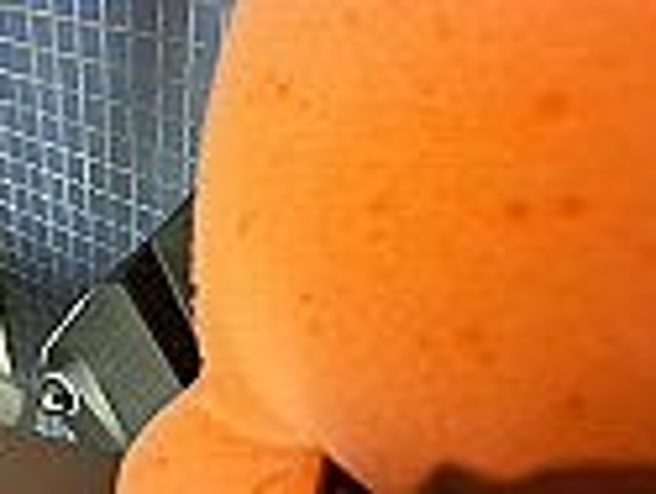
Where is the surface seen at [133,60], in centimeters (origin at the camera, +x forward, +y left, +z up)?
(64.3, 27.8, 26.7)

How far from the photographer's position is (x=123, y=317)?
40.9cm

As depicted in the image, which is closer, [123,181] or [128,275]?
[128,275]

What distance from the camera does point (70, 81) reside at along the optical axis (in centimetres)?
70.7

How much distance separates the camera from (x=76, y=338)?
45.2 cm

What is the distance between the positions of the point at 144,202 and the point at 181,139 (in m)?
0.138

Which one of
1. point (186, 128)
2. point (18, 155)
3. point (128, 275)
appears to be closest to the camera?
point (128, 275)

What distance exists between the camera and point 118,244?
78.6 cm

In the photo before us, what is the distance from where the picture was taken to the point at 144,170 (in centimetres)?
70.4

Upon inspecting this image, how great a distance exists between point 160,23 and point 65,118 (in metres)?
0.264

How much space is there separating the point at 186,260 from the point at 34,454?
0.245 m

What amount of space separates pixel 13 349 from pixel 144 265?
0.926 m

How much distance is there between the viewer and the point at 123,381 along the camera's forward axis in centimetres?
43.6

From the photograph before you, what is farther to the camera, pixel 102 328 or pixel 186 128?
pixel 186 128

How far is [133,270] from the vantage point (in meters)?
0.411

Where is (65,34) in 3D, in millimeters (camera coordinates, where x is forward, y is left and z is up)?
(678, 401, 325)

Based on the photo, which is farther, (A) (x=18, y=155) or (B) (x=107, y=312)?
(A) (x=18, y=155)

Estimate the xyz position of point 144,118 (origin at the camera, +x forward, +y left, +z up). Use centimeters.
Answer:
(67.0, 27.4, 19.2)

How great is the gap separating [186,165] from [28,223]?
0.445 meters

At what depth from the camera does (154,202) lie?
0.715 metres

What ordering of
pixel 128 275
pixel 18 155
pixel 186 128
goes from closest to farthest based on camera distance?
pixel 128 275, pixel 186 128, pixel 18 155

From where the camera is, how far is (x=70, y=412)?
47.5cm

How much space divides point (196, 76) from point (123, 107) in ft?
0.499
